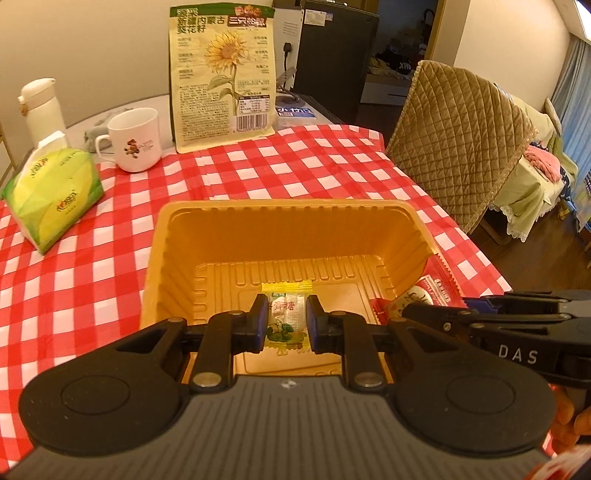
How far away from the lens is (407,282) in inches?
10.99

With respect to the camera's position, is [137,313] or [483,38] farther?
[483,38]

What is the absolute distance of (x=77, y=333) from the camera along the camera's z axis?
0.204 m

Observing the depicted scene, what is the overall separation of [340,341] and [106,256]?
0.968ft

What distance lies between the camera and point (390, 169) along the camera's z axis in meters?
0.473

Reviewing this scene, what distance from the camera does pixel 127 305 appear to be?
0.780 feet

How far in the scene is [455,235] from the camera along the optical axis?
14.64 inches

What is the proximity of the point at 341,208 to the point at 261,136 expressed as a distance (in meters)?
0.282

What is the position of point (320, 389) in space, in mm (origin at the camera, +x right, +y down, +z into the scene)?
(8, 36, 57)

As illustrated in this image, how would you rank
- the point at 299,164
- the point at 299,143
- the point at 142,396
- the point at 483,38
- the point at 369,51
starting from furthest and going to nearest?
the point at 483,38
the point at 369,51
the point at 299,143
the point at 299,164
the point at 142,396

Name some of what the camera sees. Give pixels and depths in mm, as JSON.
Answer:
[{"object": "red-and-white checked tablecloth", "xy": [111, 259], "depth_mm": 271}, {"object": "quilted cover", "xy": [454, 137], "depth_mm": 678}, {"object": "small yellow-green candy packet", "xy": [287, 321], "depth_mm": 136}]

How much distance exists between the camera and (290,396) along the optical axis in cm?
5.5

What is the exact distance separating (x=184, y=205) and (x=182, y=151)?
22.9 cm

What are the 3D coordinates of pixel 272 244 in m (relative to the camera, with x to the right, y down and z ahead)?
(-0.017, 0.012, 0.289)

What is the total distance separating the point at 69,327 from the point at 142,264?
0.369 feet

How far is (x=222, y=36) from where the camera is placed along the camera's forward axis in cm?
37.1

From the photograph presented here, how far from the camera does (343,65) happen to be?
82.3 centimetres

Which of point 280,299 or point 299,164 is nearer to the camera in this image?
point 280,299
